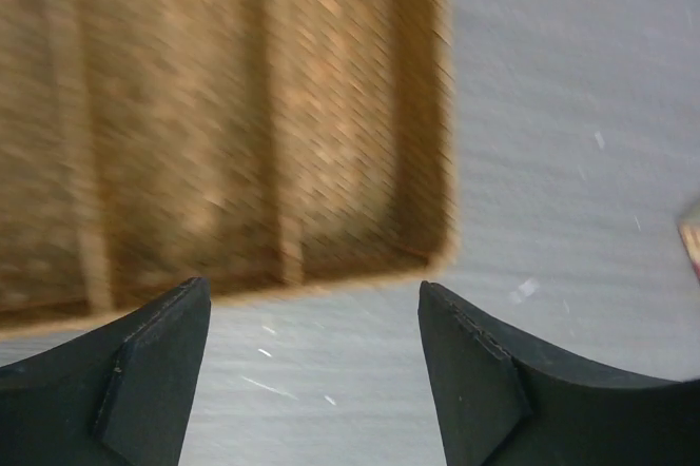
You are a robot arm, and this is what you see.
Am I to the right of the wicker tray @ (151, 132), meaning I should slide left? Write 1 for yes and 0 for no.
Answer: 1
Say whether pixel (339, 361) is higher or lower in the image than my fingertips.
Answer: lower
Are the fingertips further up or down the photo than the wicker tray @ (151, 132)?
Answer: down
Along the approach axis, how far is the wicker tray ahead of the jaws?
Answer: about 11.6cm
